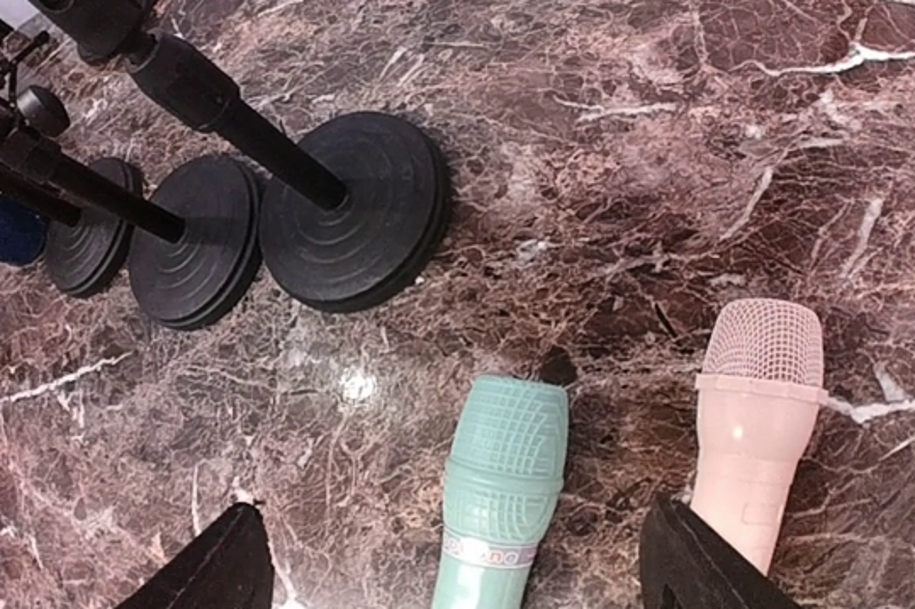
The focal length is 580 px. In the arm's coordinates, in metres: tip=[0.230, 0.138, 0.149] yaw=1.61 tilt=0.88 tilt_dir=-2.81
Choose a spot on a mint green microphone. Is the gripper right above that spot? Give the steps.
Mint green microphone: at (506, 465)
Going straight down, the gripper lands at: (560, 498)
Gap right in the picture: about -0.017 m
Gap up in the picture: about 0.013 m
Picture right, in the arm's axes = (cos(yaw), sin(yaw)) = (cos(1.61), sin(1.61)) = (-0.039, 0.999)
Picture up, in the arm's axes = (-sin(yaw), cos(yaw)) = (-0.999, -0.039)
Move = gap right * picture right + gap up * picture up = -0.017 * (-0.039, 0.999) + 0.013 * (-0.999, -0.039) = (-0.012, -0.017) m
New position = tip + move = (0.230, 0.138) + (-0.012, -0.017) = (0.218, 0.121) m
Length of the move = sqrt((-0.012)^2 + (-0.017)^2) = 0.021 m
Lined up (within 0.02 m)? 0.021 >= 0.02, so no
